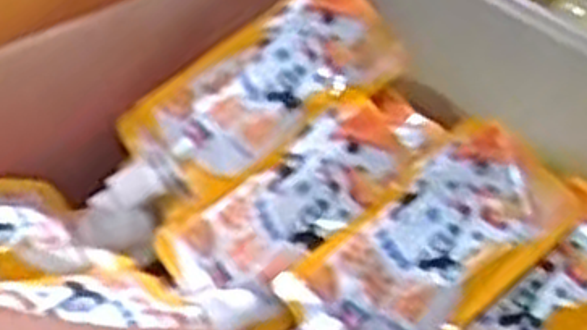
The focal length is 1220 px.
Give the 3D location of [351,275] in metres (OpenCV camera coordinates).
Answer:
(0.021, 0.040, 0.442)

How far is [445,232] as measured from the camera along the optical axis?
43.4 centimetres

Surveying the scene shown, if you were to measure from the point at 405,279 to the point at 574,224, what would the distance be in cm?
6.3

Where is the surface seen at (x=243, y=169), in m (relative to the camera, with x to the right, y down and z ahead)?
(-0.020, 0.002, 0.492)

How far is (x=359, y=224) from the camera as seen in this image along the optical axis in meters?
0.456

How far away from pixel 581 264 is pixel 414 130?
9.2 cm

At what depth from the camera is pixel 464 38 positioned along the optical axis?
1.770 ft

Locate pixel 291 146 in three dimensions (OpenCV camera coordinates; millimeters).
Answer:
(-1, -7, 480)

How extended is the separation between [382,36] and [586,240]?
122 mm

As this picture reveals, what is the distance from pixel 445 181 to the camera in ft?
1.443

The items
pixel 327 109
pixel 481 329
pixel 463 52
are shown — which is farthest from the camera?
pixel 463 52

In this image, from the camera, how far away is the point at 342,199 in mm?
462

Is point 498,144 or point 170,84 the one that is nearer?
point 498,144

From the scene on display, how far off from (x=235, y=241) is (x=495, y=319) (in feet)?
0.346

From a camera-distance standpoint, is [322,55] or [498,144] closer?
[498,144]

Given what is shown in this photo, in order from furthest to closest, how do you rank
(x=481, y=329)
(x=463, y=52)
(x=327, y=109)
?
(x=463, y=52), (x=327, y=109), (x=481, y=329)

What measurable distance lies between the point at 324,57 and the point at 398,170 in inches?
2.55

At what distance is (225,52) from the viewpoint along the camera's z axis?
0.523m

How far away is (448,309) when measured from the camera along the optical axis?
0.431 m

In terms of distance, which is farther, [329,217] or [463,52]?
[463,52]

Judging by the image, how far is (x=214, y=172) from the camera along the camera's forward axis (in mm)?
493

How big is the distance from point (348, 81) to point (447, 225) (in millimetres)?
85

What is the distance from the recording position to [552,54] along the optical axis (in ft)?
1.661
